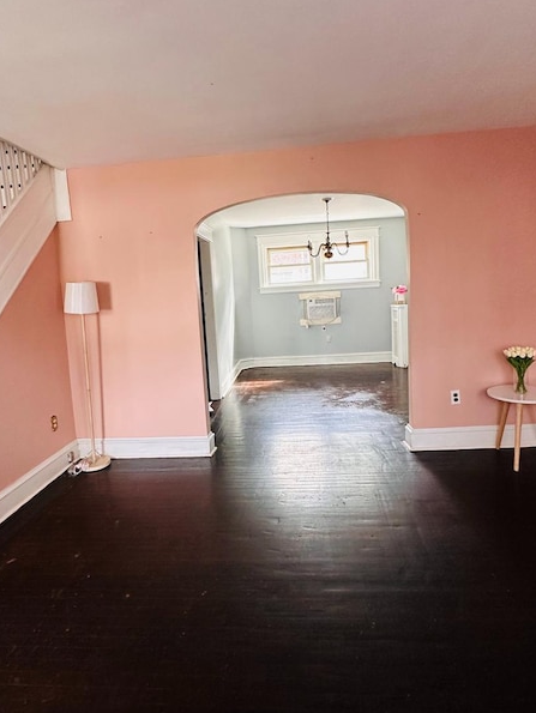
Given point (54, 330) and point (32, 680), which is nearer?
point (32, 680)

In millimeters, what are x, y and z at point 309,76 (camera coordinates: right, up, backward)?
(204, 1395, -1965)

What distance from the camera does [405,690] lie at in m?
1.48

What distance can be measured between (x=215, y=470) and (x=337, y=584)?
57.6 inches

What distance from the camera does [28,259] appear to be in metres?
2.87

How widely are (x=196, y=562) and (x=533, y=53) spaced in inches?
117

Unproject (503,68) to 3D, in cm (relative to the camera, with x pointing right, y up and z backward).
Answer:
(118, 145, -203)

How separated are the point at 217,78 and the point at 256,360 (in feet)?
17.4

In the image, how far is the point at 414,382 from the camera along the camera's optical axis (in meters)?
3.30

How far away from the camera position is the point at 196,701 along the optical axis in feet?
4.78

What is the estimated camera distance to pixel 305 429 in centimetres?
399

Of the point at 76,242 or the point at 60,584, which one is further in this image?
the point at 76,242

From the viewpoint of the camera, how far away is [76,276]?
3298mm

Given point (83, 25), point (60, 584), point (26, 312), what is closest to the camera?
point (83, 25)

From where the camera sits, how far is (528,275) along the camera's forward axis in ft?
10.2

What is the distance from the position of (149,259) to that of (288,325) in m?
3.86

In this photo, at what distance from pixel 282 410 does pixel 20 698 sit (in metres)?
3.36

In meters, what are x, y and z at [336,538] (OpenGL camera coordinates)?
(0.36, -0.98, -2.30)

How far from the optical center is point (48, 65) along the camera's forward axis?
172 cm

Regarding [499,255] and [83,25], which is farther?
[499,255]

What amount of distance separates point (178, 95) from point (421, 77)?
126 centimetres

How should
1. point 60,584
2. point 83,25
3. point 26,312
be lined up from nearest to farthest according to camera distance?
point 83,25, point 60,584, point 26,312

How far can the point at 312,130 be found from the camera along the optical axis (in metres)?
2.70
